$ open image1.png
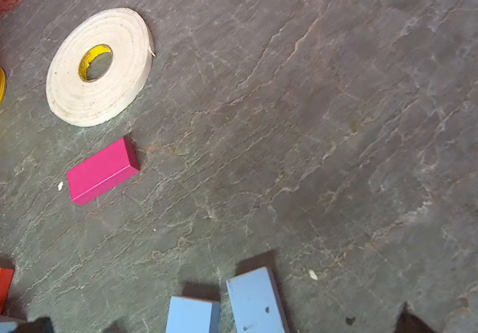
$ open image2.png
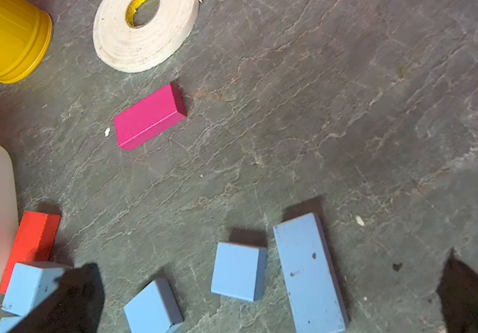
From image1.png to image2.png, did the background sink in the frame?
no
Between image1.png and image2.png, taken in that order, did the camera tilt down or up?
down
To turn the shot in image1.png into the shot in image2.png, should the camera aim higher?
no
